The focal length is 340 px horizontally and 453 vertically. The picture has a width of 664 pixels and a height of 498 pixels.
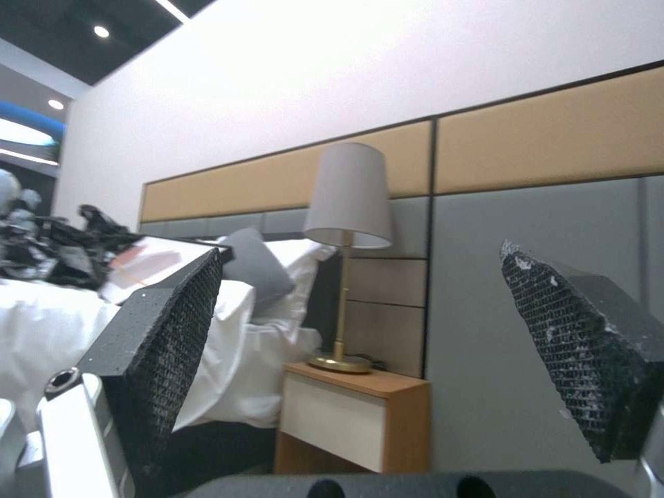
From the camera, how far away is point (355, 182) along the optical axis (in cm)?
111.7

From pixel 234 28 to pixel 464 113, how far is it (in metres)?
1.54

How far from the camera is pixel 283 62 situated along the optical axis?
68.34 inches

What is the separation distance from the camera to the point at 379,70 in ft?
4.54

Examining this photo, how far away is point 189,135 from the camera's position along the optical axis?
84.24 inches

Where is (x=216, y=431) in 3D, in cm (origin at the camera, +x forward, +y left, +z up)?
(88.8, 30.8, -35.7)

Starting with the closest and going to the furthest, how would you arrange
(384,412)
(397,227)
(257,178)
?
(384,412)
(397,227)
(257,178)

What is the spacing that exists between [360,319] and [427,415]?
0.34m

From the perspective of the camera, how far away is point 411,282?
1144 millimetres

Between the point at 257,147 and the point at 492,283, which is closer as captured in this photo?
the point at 492,283

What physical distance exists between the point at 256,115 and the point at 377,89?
2.387 ft

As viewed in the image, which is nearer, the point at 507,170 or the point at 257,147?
the point at 507,170

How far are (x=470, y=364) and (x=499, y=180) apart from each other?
0.43 m

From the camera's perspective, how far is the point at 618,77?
90.1cm

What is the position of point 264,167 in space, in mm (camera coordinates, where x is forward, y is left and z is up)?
(1690, 342, 316)

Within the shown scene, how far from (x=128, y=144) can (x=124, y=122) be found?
21.0 centimetres

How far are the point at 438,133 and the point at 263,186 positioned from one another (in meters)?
0.87

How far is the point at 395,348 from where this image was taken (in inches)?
44.98

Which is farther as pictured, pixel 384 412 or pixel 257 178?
pixel 257 178

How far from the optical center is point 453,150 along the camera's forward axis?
111.9 cm

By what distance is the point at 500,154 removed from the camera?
1036mm

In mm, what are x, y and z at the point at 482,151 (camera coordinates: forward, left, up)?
(1067, -475, 237)

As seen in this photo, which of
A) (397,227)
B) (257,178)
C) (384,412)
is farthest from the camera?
(257,178)
